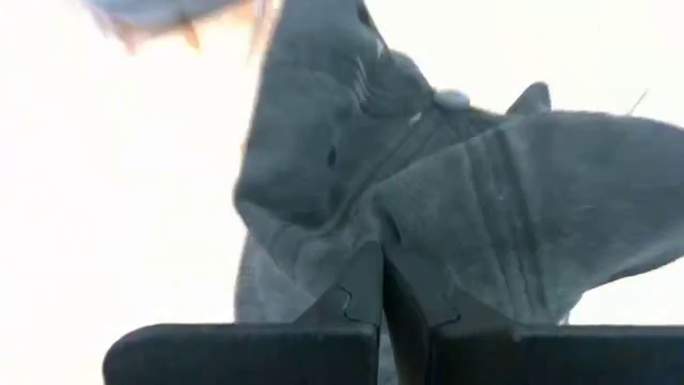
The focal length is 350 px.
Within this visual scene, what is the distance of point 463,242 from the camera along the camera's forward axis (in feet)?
0.358

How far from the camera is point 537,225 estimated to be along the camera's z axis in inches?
4.23

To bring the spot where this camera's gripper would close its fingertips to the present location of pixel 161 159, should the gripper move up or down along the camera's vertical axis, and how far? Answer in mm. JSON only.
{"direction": "up", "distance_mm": 43}

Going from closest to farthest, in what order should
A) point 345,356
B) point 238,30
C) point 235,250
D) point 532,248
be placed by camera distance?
point 345,356, point 532,248, point 235,250, point 238,30

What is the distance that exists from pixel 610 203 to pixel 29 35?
40.9cm

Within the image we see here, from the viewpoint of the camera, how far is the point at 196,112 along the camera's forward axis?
25.4cm

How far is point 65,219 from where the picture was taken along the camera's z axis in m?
0.242

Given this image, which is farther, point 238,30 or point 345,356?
point 238,30

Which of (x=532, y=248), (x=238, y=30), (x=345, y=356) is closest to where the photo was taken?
(x=345, y=356)

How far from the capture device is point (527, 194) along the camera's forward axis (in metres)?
0.109

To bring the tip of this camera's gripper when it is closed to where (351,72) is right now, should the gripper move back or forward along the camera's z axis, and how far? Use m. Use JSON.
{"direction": "forward", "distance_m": 0.036}

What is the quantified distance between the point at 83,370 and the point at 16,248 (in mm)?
101

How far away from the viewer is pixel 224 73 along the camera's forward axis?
26.0 centimetres

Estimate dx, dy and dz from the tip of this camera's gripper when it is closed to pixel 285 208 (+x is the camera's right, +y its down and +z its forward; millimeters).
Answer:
(-33, -13, 24)

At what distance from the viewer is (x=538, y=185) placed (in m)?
0.109

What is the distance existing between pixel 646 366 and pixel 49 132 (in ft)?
1.139

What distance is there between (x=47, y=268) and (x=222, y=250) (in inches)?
4.95

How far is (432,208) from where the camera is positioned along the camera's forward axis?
0.111 m

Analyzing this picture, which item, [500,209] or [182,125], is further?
[182,125]

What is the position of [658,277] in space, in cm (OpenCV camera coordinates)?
(18.9, 5.0, 20.4)

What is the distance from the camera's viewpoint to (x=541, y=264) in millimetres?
107

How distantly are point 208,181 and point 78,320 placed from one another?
124 mm

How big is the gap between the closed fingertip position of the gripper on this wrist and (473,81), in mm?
185

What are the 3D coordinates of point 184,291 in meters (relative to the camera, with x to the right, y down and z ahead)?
(-0.105, 0.064, 0.224)

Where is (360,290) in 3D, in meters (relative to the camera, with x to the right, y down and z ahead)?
(0.003, 0.020, 0.070)

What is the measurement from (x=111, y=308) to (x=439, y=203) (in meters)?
0.229

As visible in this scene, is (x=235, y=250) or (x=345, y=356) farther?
(x=235, y=250)
